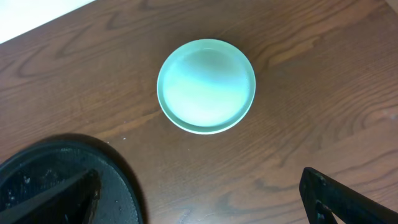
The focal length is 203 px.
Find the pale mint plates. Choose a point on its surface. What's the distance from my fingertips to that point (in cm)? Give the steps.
Where the fingertips would meet: at (196, 185), depth ≈ 9.5 cm
Pale mint plates: at (206, 86), depth ≈ 39.9 cm
Forward = object depth − fingertip depth = 39.9 − 9.5 = 30.4 cm
Right of the fingertips ≈ 1.9 cm
Down from the fingertips ≈ -8.4 cm
Total distance = √(forward² + right² + down²) = √(30.4² + 1.9² + (-8.4)²) = 31.6 cm
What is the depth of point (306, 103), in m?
0.382
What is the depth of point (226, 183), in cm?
36.5
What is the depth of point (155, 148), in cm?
39.2
